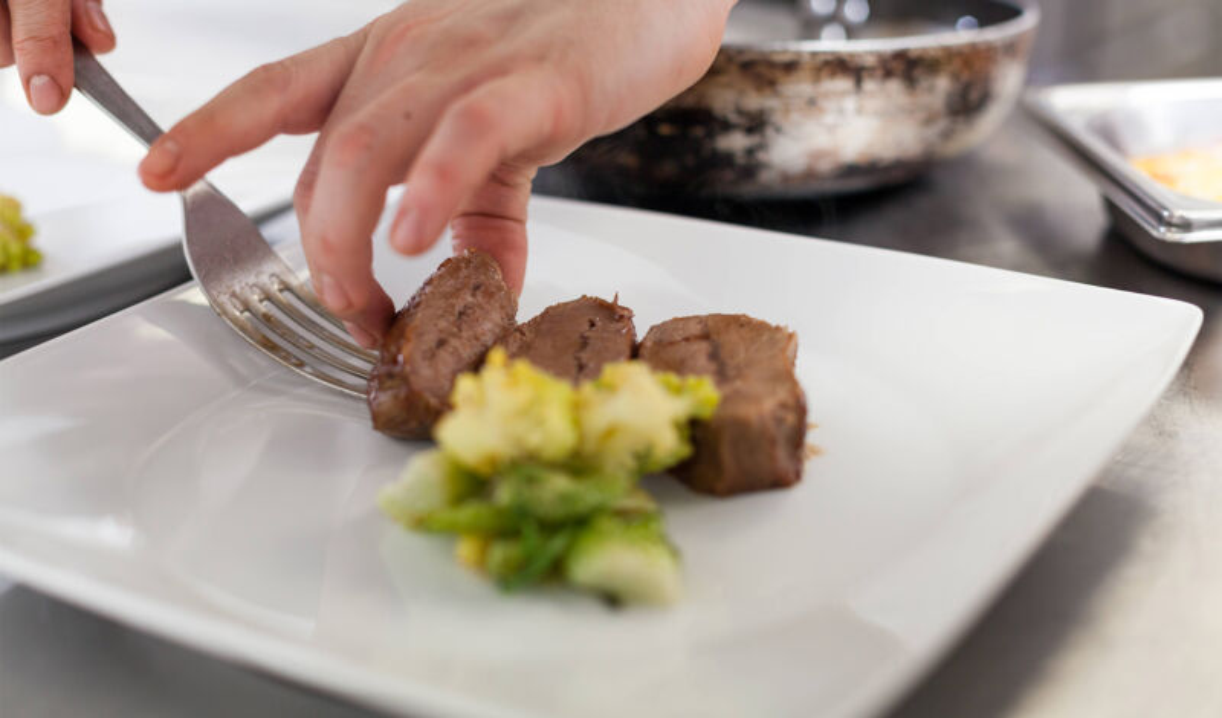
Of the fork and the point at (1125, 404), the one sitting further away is the fork.
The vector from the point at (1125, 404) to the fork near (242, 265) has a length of 26 centimeters.
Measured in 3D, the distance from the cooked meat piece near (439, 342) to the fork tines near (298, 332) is 6 centimeters.
